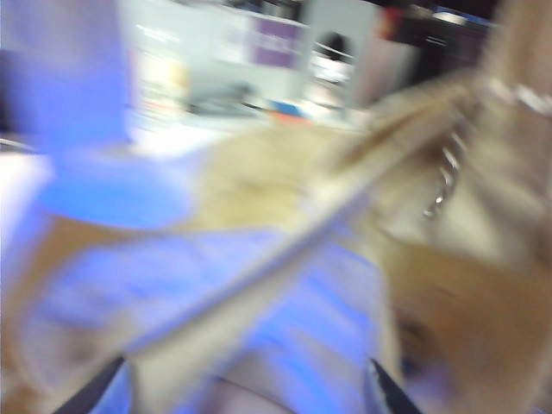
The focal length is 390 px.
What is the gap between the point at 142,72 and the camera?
54.9cm

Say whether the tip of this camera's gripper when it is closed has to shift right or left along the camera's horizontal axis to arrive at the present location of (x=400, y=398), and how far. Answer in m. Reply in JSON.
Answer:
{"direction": "right", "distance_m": 0.033}

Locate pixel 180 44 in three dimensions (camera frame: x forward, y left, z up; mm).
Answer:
(652, 170, 272)

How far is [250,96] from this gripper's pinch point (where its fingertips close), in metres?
0.740

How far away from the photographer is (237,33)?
69.5 centimetres

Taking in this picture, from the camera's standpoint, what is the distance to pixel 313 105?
816 mm

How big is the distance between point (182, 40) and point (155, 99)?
141 mm

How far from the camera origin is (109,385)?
0.083 m

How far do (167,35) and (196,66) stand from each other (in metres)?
0.148

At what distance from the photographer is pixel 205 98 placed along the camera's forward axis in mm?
691

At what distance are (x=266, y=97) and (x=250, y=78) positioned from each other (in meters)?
0.059

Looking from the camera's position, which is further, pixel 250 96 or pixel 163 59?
pixel 250 96

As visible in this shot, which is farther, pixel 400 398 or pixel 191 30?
pixel 191 30

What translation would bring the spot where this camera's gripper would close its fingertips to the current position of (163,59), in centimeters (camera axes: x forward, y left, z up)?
(45.7, 15.9, 24.6)

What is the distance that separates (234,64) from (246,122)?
0.377ft

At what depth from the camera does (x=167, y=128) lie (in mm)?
610

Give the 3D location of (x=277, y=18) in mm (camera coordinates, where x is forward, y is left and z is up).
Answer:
(722, 11, 348)

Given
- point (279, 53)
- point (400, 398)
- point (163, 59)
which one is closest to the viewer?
point (400, 398)

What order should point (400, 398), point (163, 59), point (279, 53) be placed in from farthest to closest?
1. point (279, 53)
2. point (163, 59)
3. point (400, 398)

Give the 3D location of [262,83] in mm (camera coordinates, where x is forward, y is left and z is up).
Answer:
(784, 42, 250)

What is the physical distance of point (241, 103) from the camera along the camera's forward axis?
28.63 inches

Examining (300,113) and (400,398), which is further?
(300,113)

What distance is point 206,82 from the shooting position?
0.716 meters

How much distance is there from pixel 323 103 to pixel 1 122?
59.2cm

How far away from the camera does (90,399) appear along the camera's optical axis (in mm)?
78

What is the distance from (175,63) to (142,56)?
0.045m
